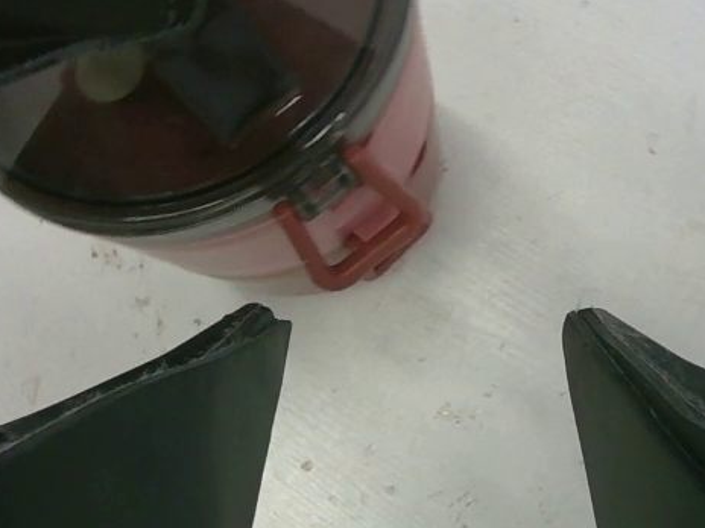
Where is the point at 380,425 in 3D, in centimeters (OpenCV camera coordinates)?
(1.5, 8.1, 33.4)

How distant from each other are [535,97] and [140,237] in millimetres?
240

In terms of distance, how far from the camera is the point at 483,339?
331 millimetres

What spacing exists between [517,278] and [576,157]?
0.239ft

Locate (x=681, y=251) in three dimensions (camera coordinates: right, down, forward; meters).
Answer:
(0.168, -0.006, 0.318)

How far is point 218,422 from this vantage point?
0.365 feet

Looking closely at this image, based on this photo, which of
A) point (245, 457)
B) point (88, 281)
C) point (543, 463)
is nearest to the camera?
point (245, 457)

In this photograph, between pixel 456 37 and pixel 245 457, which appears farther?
pixel 456 37

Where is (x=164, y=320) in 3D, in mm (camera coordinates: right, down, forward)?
(-98, 30, 366)

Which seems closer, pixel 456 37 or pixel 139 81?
pixel 139 81

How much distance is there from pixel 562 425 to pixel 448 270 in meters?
0.095

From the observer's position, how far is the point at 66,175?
19.0 centimetres

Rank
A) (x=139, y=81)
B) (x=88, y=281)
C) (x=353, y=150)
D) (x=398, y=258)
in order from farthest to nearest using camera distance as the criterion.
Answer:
(x=88, y=281), (x=398, y=258), (x=139, y=81), (x=353, y=150)

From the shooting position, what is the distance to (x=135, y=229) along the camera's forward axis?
0.181 metres

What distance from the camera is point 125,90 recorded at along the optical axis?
7.79 inches

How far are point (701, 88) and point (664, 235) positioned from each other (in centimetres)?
8.5

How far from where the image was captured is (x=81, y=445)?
8.1cm

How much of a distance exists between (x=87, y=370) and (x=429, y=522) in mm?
195

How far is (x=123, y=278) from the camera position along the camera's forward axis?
1.228 ft

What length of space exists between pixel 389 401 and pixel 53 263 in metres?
0.201

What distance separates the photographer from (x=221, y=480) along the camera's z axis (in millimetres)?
113

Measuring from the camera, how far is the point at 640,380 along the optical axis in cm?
9.5

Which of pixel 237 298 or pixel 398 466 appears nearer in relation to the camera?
pixel 398 466
